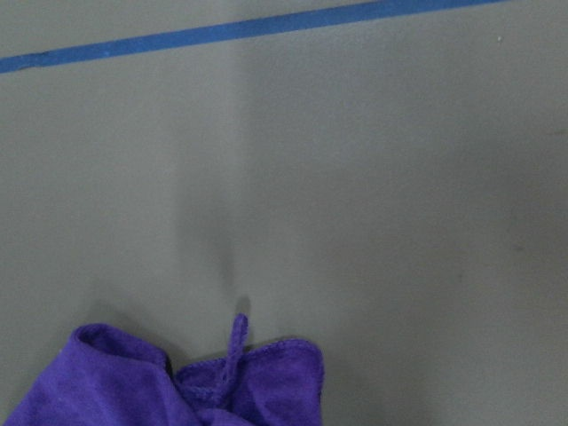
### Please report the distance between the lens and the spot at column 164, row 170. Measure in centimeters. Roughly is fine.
25 centimeters.

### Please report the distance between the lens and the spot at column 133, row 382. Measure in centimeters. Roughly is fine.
22 centimeters.

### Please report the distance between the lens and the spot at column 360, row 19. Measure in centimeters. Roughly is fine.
23 centimeters.

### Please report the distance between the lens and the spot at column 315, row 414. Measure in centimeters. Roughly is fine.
21 centimeters.

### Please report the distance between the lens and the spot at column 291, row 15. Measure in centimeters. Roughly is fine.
24 centimeters.

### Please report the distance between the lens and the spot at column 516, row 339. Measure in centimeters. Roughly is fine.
22 centimeters.

